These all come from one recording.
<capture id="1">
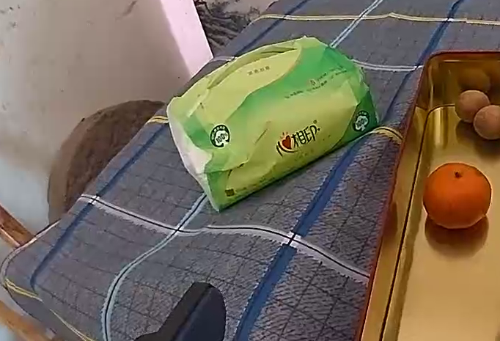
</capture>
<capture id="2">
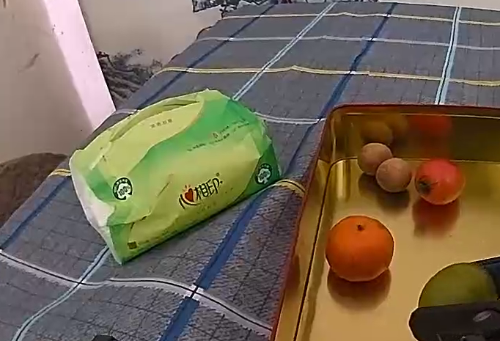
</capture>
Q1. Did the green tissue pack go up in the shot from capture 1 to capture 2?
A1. no

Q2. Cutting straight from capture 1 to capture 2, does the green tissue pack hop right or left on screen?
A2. left

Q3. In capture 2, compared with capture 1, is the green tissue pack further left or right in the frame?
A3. left

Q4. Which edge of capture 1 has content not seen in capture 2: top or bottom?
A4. bottom

